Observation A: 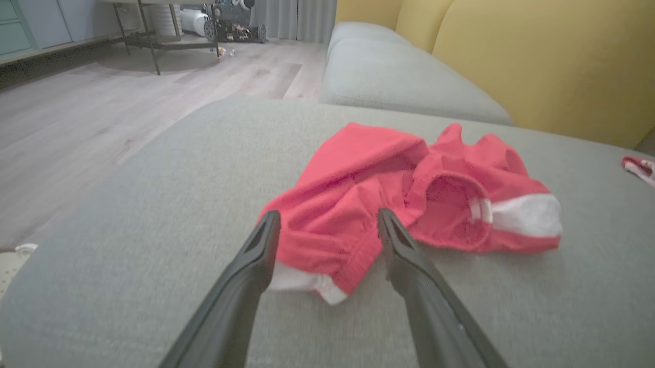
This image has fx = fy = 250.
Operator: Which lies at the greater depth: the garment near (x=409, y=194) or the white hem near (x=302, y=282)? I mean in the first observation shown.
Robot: garment
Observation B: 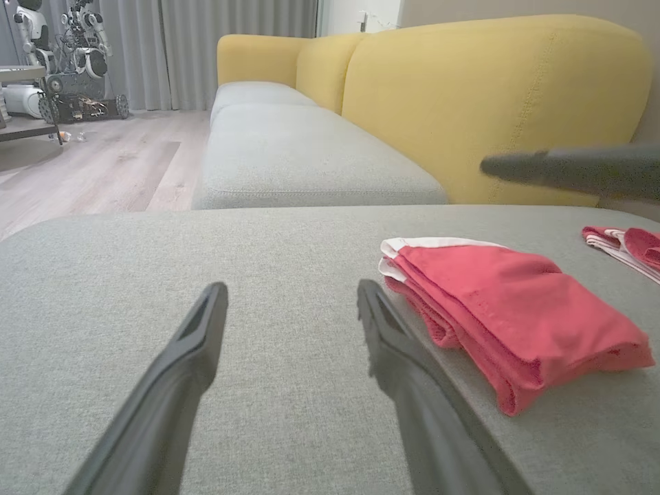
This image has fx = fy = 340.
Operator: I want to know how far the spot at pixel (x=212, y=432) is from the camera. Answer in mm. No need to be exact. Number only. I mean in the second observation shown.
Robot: 195
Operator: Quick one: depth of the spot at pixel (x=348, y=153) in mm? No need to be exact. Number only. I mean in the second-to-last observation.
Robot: 237
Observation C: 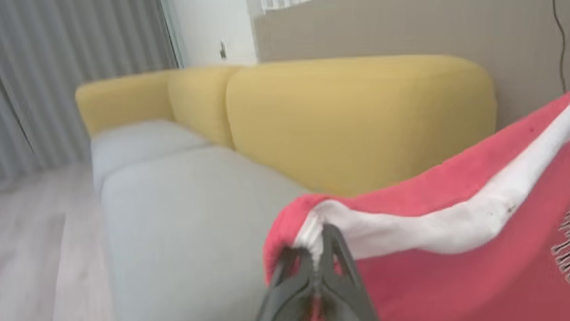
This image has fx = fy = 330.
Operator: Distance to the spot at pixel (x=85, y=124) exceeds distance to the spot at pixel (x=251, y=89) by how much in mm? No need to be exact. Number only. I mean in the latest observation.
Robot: 1221
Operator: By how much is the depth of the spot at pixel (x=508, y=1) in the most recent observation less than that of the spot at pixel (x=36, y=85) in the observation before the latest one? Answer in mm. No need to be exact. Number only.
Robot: 1705
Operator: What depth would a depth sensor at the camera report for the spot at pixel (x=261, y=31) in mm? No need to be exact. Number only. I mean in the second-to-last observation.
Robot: 3256
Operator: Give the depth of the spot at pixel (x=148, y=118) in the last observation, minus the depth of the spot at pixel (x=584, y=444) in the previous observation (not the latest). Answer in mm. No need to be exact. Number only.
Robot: 2432
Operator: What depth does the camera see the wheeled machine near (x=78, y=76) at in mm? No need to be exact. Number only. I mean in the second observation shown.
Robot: 2586
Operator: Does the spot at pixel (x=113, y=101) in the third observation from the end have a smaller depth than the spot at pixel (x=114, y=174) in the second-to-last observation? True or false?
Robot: True.
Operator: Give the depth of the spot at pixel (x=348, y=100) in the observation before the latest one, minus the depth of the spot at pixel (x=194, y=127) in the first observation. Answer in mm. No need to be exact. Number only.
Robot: 1173
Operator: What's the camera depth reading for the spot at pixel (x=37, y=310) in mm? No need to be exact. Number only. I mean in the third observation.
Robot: 1181
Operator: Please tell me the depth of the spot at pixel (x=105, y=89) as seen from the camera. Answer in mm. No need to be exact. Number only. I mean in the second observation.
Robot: 2862
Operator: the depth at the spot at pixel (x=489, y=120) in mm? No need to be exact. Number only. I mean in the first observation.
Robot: 698
